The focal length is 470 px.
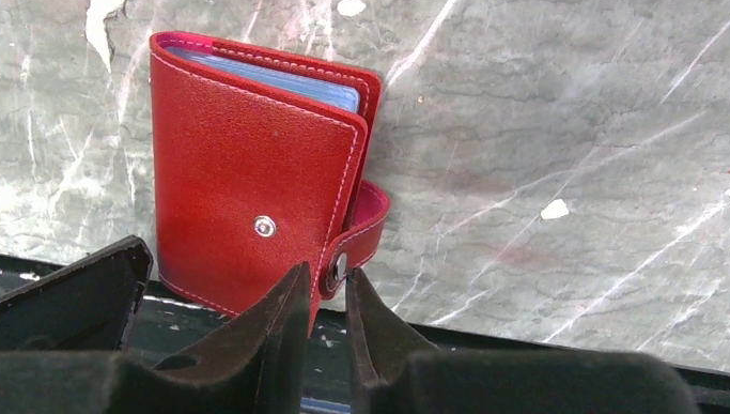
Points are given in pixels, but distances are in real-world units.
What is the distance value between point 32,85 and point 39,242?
0.267 ft

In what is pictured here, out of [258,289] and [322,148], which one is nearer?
[322,148]

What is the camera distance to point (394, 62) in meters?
0.15

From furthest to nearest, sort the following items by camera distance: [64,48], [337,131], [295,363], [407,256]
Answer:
[407,256] → [64,48] → [337,131] → [295,363]

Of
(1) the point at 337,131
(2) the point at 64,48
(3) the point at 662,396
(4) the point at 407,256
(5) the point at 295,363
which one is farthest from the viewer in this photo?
(4) the point at 407,256

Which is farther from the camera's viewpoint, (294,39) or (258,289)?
(258,289)

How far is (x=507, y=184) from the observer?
0.18 meters

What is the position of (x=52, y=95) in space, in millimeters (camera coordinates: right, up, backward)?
(-118, 42, -169)

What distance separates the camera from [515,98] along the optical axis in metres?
0.16

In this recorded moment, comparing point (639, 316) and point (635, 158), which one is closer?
point (635, 158)

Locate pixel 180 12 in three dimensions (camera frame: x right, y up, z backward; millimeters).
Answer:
(-61, 64, -150)

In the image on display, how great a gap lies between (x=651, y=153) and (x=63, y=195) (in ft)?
0.77

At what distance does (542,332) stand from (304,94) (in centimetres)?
15.6

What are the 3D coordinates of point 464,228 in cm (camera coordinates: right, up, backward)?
(4.0, -0.9, -18.9)

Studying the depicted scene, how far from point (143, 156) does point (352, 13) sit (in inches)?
3.92

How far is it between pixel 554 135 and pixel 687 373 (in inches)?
5.90

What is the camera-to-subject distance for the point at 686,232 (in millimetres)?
183

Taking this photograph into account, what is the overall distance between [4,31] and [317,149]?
12.2cm

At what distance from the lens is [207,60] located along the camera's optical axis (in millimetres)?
150

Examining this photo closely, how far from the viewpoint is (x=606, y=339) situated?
21.7cm

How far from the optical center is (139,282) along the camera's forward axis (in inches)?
6.99

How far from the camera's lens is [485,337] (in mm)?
223

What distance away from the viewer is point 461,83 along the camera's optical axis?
0.16m
